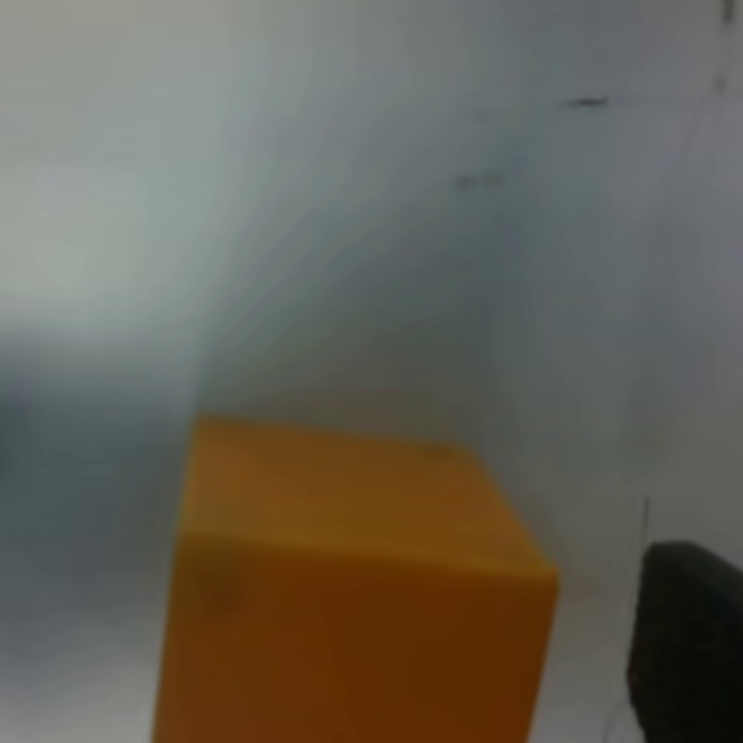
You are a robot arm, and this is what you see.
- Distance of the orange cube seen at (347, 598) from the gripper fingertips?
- About 0.029m
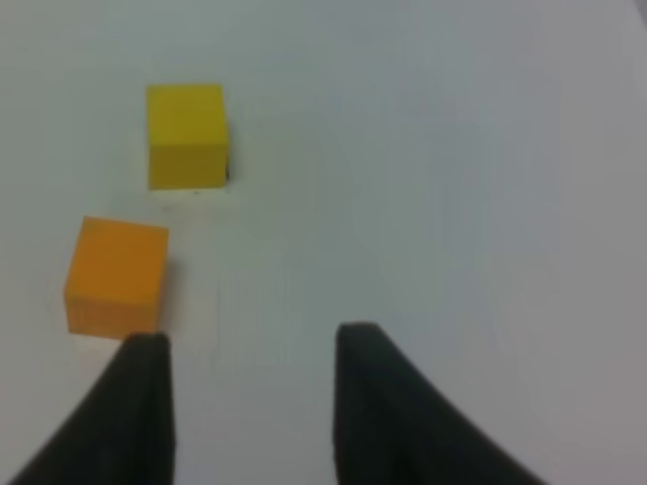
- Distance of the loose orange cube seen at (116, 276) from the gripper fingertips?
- About 0.239m
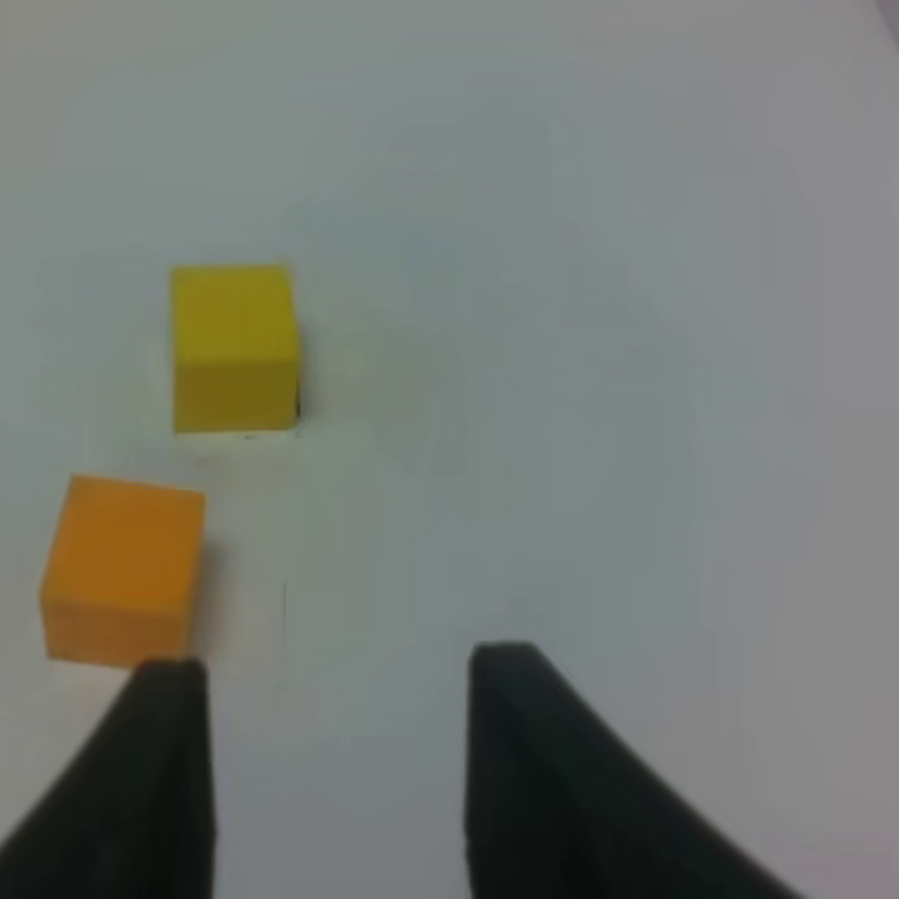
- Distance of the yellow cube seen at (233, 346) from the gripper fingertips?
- About 0.286m
